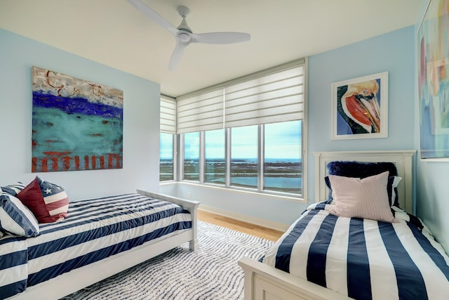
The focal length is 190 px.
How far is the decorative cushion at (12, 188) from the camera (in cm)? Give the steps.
Edges: (1, 192), (25, 185)
Real size ≈ 22.3 cm
Size in the image = √((25 - 1)² + (192 - 185)²) = 25 px
Distance = focal length × real size / size in the image = 190 × 22.3 / 25 = 169.5 cm
